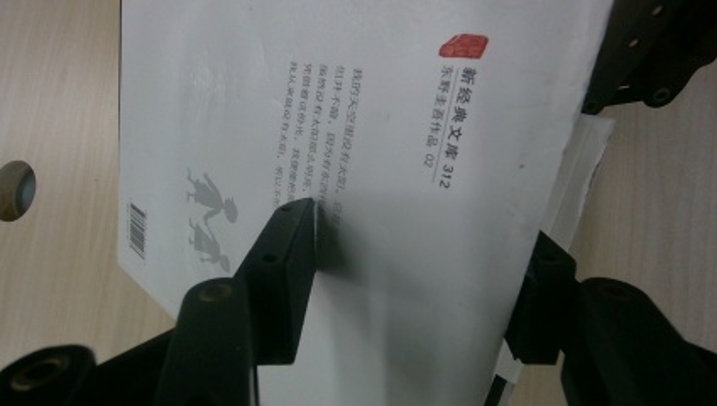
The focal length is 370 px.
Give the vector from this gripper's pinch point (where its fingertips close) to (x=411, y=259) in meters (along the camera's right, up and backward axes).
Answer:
(0.003, -0.005, 0.029)

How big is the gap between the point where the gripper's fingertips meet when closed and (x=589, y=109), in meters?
0.093

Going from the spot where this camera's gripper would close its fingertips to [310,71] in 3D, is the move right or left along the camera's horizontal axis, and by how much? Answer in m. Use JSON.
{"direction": "left", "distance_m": 0.023}

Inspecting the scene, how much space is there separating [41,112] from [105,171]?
0.090 metres

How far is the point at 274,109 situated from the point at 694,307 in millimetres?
203

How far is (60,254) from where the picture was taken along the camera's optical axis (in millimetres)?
268

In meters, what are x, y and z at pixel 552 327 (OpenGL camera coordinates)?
(0.039, -0.025, -0.074)

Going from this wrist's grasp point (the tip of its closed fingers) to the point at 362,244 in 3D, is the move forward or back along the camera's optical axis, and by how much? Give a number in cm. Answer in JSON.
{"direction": "back", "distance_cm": 2.2}

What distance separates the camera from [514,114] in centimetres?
7.1

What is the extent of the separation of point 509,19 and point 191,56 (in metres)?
0.123

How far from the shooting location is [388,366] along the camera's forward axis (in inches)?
3.55

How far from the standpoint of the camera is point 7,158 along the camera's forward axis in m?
0.296

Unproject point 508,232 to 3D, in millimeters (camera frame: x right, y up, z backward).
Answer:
(29, -6, -72)

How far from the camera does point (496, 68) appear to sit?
0.238ft

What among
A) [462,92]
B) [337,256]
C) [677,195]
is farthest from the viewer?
[677,195]

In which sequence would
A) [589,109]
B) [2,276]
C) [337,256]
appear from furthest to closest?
[2,276] > [589,109] > [337,256]

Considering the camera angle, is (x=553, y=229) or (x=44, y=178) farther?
(x=44, y=178)

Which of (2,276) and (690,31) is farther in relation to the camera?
(2,276)

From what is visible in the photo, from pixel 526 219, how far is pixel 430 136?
2.6 cm

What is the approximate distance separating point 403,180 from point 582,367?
5.0 cm

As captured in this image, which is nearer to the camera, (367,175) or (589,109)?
(367,175)

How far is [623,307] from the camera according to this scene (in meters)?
0.063

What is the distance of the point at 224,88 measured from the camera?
0.129 metres

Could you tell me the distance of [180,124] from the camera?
157 millimetres

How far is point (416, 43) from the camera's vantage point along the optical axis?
81 mm

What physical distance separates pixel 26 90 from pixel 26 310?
0.585 feet

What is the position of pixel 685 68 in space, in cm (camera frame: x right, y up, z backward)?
(11.2, 4.6, -12.5)
